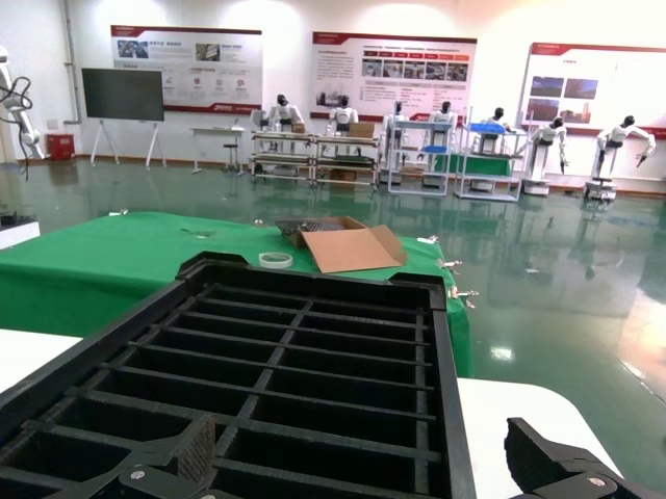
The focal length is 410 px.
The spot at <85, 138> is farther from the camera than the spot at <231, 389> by 6.3 m.
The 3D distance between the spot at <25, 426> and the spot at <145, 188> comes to 5.5 m.
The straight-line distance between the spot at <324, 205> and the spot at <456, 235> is 1.6 m.
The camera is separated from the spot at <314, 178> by 6.0 m.
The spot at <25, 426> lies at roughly 0.3 m from the camera.
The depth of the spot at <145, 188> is 5.2 m.
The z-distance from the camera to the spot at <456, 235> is 4.2 m.
